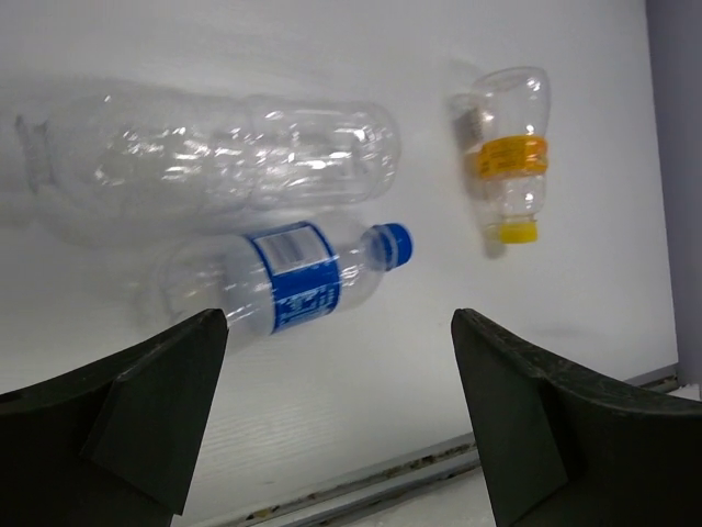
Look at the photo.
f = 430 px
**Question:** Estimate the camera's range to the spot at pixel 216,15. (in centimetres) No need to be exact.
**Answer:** 26 cm

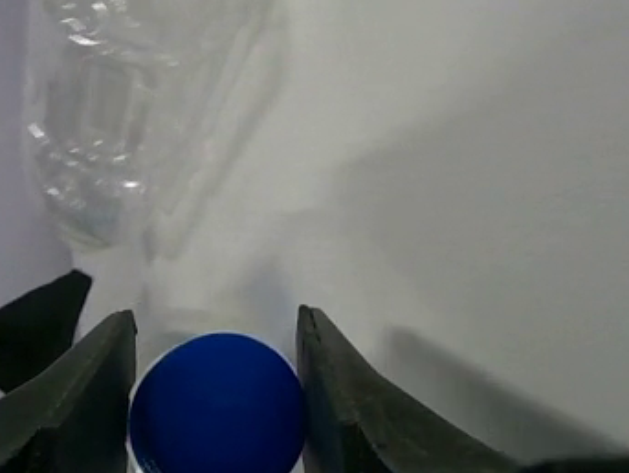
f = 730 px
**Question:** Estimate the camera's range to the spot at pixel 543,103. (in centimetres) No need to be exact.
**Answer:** 11 cm

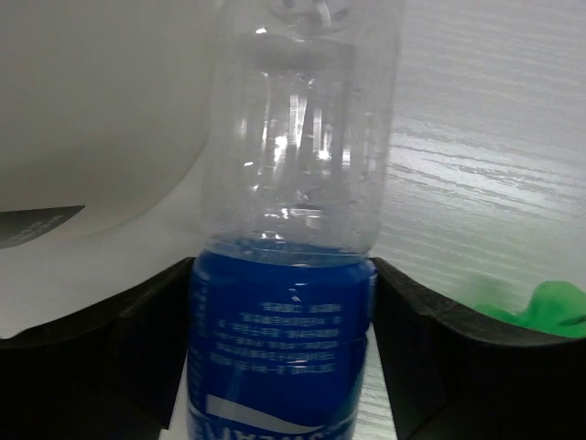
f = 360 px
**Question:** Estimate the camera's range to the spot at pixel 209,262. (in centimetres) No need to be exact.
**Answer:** 11 cm

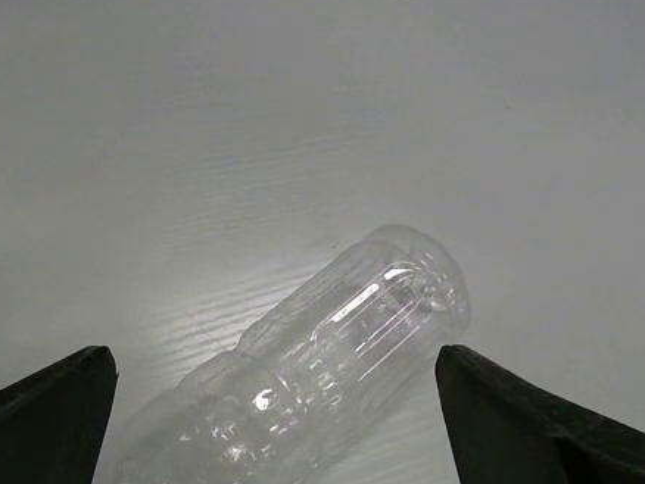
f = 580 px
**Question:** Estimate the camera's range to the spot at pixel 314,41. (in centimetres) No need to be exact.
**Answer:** 37 cm

